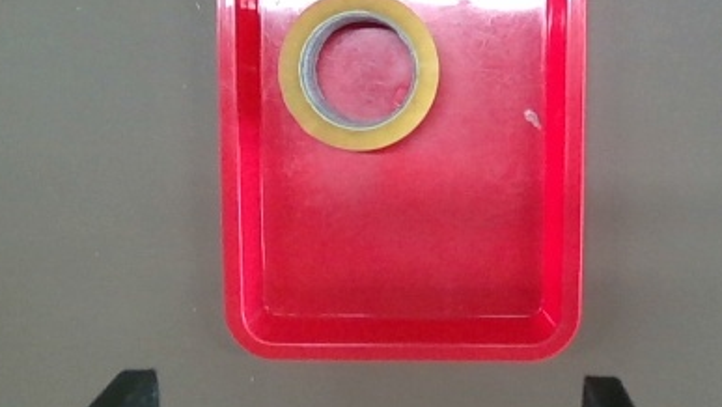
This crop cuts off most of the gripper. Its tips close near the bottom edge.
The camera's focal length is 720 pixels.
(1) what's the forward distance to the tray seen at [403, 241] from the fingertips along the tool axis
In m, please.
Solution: 0.389
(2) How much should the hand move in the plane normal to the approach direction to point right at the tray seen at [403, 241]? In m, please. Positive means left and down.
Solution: (0.001, 0.072)
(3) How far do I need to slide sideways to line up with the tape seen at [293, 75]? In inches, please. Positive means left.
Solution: 3.0
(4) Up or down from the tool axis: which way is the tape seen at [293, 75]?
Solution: up
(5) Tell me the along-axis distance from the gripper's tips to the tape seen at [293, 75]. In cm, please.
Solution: 34.8
